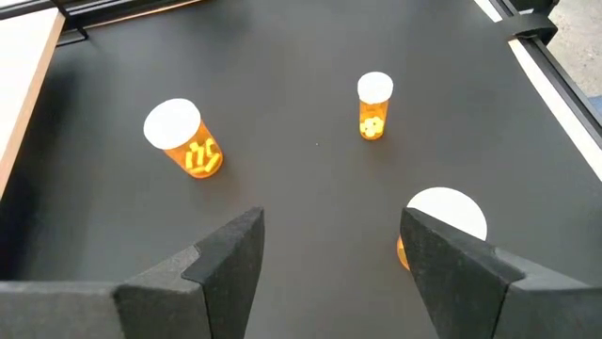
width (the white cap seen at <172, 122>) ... 44 millimetres.
